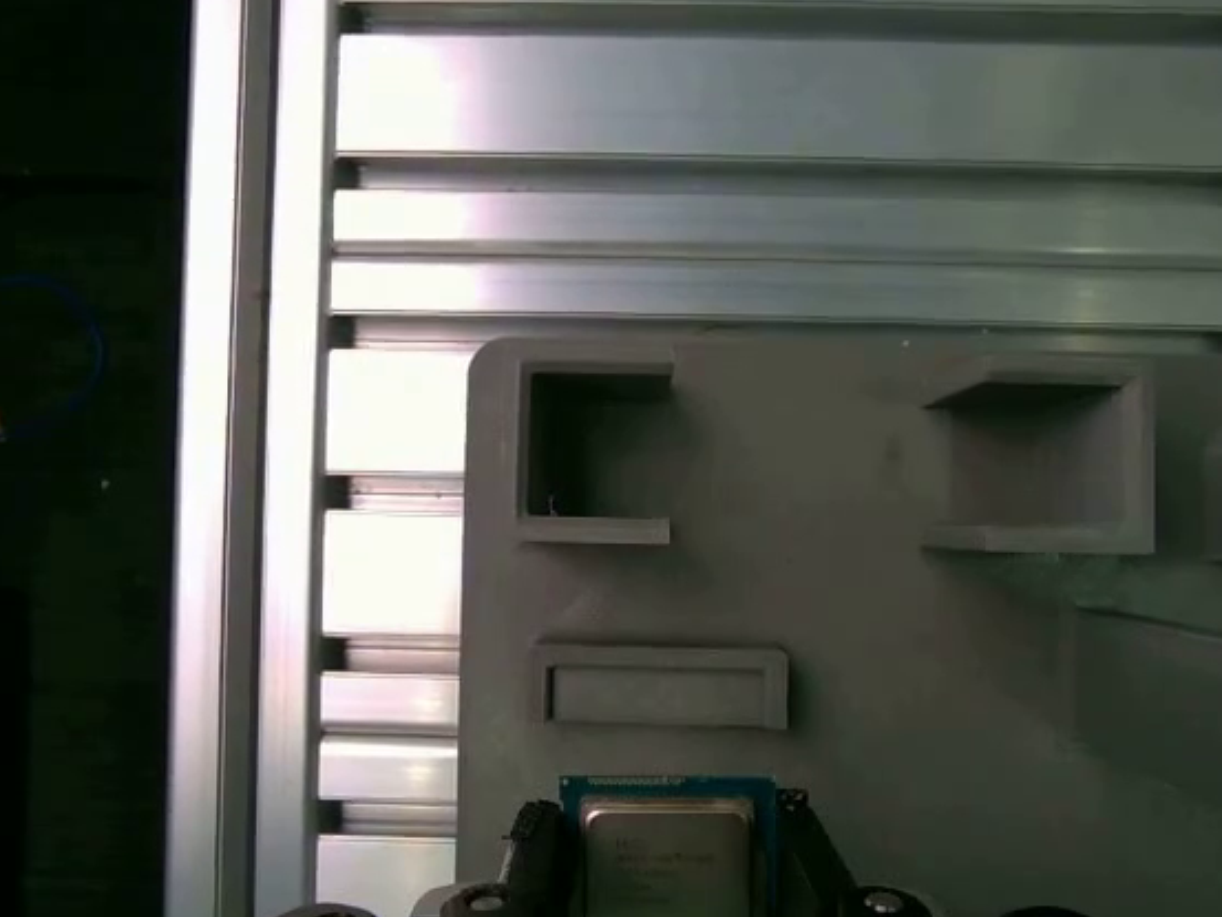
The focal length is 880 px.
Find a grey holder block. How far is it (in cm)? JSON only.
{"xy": [1050, 447], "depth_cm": 19.5}
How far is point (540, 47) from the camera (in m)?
0.216
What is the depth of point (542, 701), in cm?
19.3
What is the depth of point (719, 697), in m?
0.195
